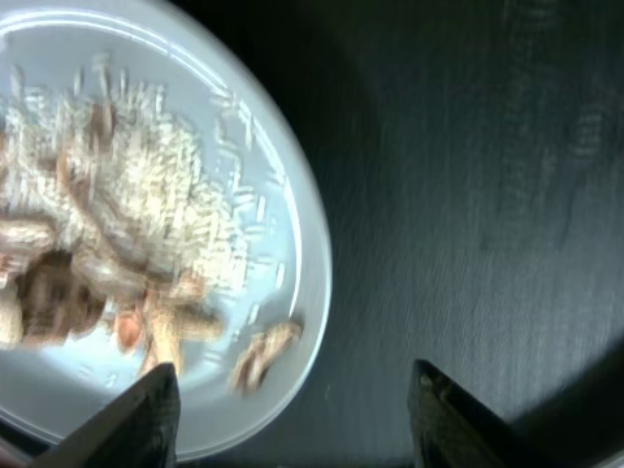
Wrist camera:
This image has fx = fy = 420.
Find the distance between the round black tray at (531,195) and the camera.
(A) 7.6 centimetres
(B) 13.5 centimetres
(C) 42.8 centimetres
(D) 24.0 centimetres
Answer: B
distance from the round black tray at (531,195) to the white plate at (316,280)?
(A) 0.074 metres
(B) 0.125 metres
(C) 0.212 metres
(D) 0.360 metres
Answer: A
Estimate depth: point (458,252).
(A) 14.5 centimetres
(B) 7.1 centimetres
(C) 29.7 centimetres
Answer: A
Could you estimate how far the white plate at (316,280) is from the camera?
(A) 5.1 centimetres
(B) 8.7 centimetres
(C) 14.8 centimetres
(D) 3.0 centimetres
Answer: C
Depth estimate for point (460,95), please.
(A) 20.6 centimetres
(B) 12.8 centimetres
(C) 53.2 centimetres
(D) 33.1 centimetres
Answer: B
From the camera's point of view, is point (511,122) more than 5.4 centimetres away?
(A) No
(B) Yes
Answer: B
